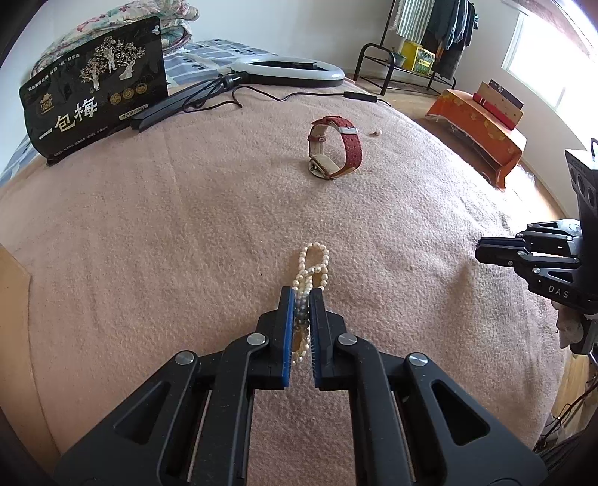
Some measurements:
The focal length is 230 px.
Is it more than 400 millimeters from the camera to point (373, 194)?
no
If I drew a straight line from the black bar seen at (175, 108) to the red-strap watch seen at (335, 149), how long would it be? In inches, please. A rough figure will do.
9 inches
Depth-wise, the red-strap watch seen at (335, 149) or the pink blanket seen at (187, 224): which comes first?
the pink blanket
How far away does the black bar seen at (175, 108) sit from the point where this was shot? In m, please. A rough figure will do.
0.25 meters
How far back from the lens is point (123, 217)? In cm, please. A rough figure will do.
15 centimeters
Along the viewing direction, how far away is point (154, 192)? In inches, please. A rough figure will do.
7 inches
